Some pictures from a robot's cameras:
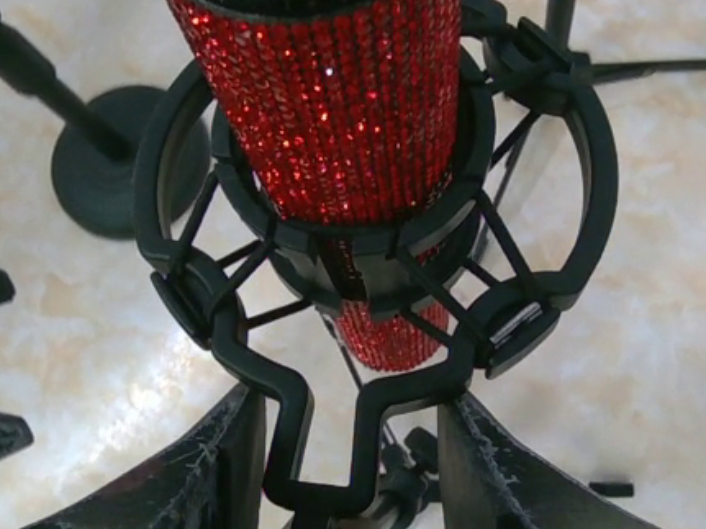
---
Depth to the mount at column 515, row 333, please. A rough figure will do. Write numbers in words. thirteen centimetres
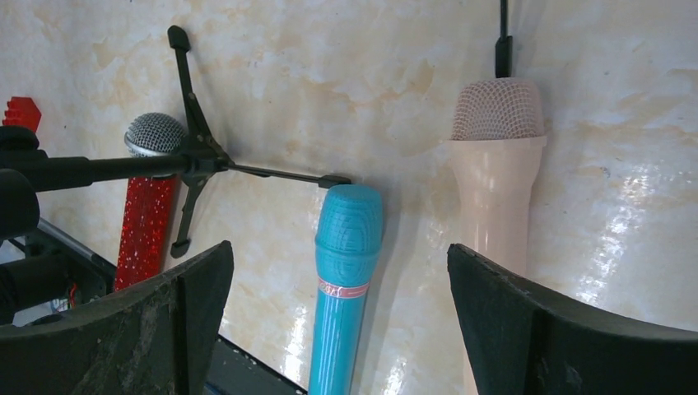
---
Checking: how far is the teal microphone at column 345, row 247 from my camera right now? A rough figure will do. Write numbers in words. twenty-three centimetres
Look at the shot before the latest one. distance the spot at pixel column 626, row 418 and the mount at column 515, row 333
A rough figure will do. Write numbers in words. twenty-nine centimetres
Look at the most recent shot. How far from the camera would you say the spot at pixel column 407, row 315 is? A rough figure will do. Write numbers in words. twenty-six centimetres
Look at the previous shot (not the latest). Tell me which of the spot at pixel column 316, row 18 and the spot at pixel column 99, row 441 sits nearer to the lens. the spot at pixel column 316, row 18
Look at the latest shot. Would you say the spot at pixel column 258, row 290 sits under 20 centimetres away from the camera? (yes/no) no
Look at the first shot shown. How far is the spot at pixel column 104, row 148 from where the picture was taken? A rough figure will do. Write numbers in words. forty-six centimetres
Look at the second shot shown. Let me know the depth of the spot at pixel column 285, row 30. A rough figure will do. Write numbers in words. twenty-seven centimetres
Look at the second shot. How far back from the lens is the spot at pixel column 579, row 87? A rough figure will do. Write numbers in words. nineteen centimetres
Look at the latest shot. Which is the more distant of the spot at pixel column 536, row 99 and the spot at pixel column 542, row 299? the spot at pixel column 536, row 99
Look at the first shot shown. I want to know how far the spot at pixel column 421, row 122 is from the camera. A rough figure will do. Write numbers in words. eleven centimetres
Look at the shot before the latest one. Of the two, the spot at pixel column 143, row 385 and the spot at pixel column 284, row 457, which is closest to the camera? the spot at pixel column 284, row 457
